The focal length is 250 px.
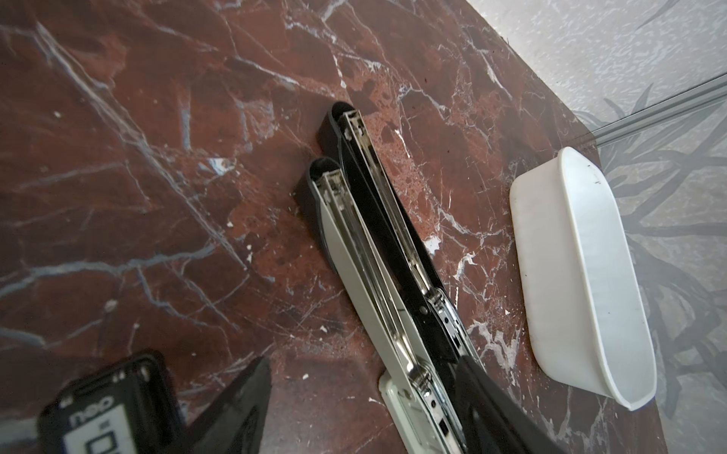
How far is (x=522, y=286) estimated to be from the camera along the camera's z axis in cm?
28.8

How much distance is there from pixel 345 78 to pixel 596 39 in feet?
1.77

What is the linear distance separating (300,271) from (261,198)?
48 mm

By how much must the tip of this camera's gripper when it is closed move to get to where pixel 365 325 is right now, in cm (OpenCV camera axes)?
(0.3, 0.8, 6.8)

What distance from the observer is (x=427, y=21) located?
30.7cm

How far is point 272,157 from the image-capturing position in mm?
165

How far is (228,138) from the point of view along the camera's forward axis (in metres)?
0.15

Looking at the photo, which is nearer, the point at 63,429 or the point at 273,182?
the point at 63,429

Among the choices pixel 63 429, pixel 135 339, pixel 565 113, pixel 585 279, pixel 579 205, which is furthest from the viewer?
pixel 565 113

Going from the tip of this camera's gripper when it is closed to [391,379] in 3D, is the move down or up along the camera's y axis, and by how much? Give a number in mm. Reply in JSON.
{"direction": "down", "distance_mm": 40}

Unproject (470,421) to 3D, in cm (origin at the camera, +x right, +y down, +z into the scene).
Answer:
(3.5, 5.9, 8.2)

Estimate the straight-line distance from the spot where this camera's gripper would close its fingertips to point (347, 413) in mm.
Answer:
82

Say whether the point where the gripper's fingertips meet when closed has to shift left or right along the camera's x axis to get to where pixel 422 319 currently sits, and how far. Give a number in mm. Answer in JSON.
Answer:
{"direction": "right", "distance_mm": 43}

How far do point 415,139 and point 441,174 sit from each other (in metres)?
0.04

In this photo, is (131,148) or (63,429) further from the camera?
(131,148)

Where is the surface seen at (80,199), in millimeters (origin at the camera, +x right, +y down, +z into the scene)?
(-125, -11, 113)

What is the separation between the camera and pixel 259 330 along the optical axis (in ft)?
0.46

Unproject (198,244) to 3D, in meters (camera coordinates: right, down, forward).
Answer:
(-0.086, 0.009, 0.133)

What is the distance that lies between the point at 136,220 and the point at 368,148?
132 mm

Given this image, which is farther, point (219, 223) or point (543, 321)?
point (543, 321)

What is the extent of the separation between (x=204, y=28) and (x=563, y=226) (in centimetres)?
33.4

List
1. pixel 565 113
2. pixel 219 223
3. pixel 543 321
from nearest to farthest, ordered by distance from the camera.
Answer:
pixel 219 223 < pixel 543 321 < pixel 565 113

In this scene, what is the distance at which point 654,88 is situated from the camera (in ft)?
1.77

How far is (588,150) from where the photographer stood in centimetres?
56.3

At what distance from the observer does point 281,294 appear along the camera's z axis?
0.489 ft

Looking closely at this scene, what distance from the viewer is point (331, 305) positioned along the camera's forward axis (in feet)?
0.54

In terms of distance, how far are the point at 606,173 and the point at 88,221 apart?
3.008 ft
